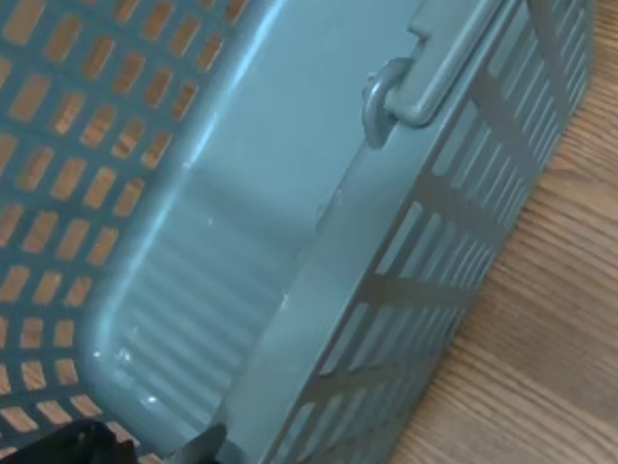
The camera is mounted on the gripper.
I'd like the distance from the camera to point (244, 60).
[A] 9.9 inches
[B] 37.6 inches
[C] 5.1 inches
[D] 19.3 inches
D
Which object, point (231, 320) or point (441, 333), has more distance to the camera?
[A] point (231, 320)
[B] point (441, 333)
A
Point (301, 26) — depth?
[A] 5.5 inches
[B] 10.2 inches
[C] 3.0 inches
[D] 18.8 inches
D
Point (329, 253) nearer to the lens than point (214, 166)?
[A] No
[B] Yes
B
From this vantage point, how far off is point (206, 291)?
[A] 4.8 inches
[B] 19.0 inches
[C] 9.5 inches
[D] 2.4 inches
B
